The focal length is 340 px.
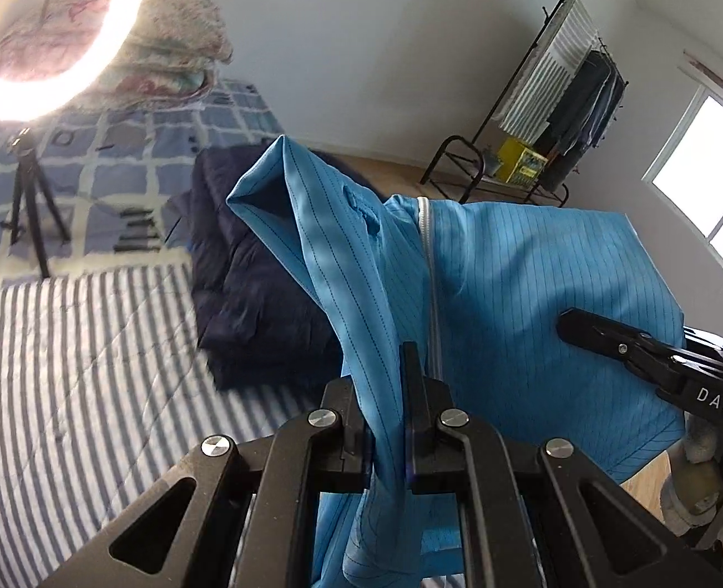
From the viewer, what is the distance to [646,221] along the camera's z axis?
2.33 m

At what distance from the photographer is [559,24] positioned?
3.940 ft

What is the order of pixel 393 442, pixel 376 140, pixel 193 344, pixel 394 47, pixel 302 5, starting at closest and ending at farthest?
pixel 393 442 < pixel 193 344 < pixel 302 5 < pixel 394 47 < pixel 376 140

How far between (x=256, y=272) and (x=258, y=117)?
952 mm

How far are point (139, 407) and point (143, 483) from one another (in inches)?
3.54

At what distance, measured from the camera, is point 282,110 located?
1.45 meters

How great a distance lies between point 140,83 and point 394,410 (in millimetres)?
1054

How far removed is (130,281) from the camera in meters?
0.41

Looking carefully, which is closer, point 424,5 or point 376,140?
point 424,5

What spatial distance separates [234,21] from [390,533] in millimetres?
1564

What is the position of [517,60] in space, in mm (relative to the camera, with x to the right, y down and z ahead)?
(1027, -1551, 1724)

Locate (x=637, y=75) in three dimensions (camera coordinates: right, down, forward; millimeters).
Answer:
(2503, -1946, 1859)

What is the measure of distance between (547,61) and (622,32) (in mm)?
1522

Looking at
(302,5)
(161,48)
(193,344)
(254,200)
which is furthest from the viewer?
(302,5)

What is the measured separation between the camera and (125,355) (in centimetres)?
34.7

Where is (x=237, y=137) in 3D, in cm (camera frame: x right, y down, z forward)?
(-36.0, -43.7, 86.0)

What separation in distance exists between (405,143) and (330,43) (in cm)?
85.9

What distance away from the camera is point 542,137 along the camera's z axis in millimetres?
1945

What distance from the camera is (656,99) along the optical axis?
1.84m

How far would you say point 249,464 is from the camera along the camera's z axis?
69mm

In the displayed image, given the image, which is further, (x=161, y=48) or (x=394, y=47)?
(x=394, y=47)

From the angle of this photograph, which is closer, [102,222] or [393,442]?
[393,442]

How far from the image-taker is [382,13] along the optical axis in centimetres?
122.2
